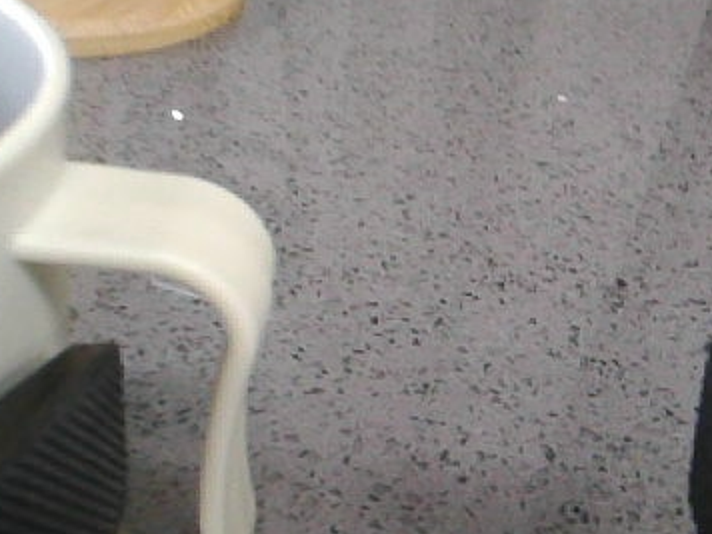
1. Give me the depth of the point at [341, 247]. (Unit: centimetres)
Around 25.9 cm.
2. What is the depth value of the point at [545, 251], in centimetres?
Roughly 26.4 cm from the viewpoint.
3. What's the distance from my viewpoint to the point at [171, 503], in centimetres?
The depth is 19.3 cm.
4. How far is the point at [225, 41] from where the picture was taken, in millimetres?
Looks like 355 mm.
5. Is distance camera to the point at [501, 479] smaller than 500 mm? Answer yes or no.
Yes.
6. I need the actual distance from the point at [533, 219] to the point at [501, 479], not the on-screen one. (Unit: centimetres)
Around 9.7 cm.
